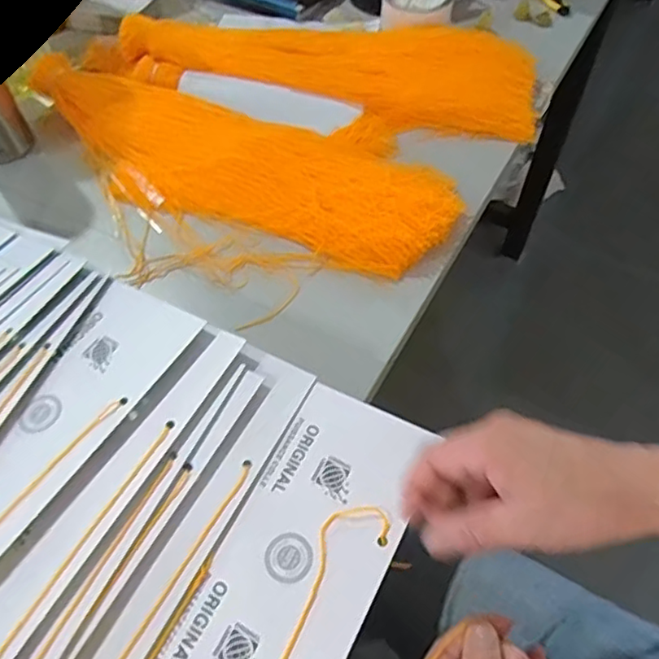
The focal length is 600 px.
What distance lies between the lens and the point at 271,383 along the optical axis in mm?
417

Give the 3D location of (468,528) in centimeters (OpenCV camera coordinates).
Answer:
(7.6, 10.9, 32.8)

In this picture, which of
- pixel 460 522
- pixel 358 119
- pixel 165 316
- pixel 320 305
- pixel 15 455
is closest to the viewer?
pixel 460 522

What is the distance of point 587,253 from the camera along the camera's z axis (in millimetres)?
1566

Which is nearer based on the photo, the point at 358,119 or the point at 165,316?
the point at 165,316

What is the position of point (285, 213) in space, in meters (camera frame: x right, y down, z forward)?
(-0.042, -0.110, 0.570)

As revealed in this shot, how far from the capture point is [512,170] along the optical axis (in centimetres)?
138.1

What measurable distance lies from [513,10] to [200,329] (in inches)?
25.55

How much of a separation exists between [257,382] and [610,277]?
1.394 m

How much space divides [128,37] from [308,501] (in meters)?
0.579

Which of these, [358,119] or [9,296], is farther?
[358,119]

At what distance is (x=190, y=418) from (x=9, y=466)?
0.113 m

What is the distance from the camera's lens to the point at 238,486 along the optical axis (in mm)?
380

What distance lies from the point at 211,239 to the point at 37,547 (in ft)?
1.031

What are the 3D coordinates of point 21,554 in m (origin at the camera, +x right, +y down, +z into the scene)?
(-0.179, 0.130, 0.348)

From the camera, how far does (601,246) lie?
5.068 feet

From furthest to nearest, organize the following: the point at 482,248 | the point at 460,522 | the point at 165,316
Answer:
the point at 482,248
the point at 165,316
the point at 460,522

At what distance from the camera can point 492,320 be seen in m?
1.731

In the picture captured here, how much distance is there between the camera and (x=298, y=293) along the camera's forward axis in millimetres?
535

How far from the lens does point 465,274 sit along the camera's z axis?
171.2 centimetres

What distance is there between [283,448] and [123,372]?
121 mm

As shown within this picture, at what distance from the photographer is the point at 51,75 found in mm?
644
